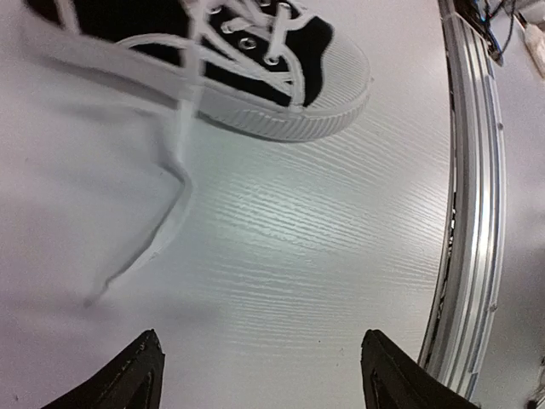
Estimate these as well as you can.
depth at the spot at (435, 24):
0.299 meters
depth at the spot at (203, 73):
0.139 meters
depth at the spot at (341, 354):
0.198 meters
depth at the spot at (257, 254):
0.181 meters
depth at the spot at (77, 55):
0.126 meters
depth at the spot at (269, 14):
0.146 meters
